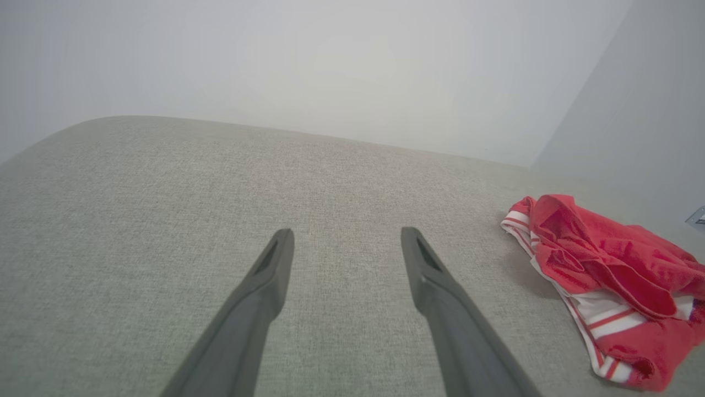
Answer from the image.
Q: Give the depth of the garment at 611,286 relative to the camera. (Unit: m)
A: around 0.200 m
Q: Could you tell me how far apart the point at 55,299 and the point at 228,276 really are in m?
A: around 0.105 m
Q: Between the point at 178,33 and the point at 483,275, which is further from where the shot was taken?
A: the point at 178,33
Q: Compute the norm of the vector from the garment at 611,286 to the point at 514,292. (Unit: m)
A: around 0.070 m
